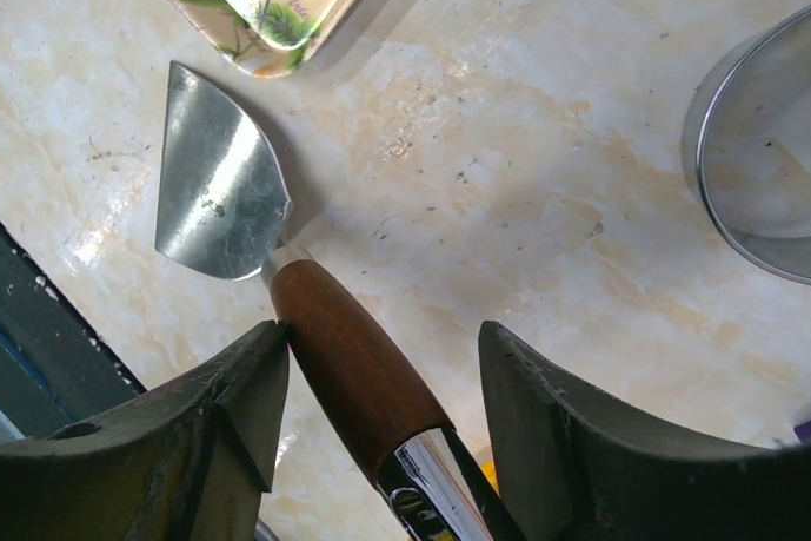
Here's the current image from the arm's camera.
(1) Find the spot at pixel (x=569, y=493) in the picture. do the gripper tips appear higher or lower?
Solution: Higher
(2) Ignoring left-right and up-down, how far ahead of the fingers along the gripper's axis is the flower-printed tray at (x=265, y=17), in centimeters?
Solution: Around 11.4 centimeters
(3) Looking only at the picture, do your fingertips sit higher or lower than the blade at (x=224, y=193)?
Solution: Lower
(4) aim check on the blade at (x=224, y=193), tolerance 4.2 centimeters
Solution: No
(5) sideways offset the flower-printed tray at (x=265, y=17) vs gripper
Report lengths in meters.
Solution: Left: 0.045 meters
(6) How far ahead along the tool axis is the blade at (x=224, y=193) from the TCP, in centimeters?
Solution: Around 9.0 centimeters
